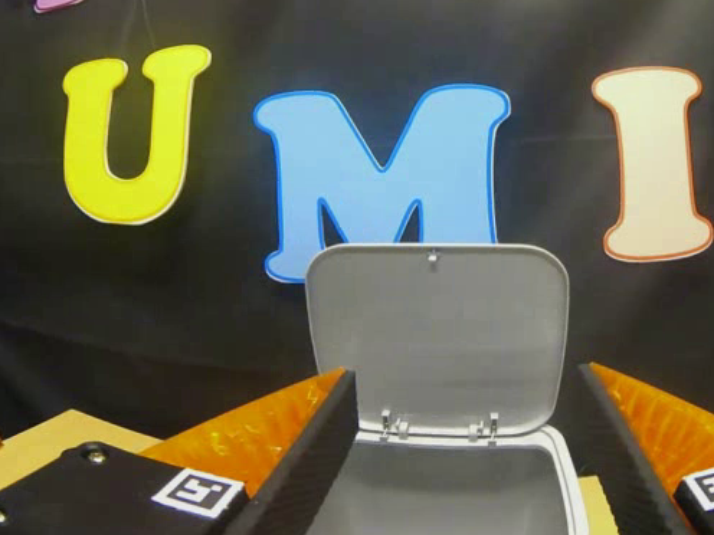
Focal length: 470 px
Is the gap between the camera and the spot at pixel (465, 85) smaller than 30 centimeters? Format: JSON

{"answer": false}

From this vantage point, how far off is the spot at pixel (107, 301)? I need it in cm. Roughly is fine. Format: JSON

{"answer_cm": 71}

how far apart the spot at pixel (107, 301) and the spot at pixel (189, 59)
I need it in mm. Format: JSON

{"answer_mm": 460}

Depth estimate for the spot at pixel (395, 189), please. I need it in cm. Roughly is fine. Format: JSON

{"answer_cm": 58}

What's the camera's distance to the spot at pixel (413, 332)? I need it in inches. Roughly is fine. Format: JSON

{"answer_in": 14}

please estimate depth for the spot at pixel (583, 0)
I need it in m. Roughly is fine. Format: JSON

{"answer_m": 0.48}

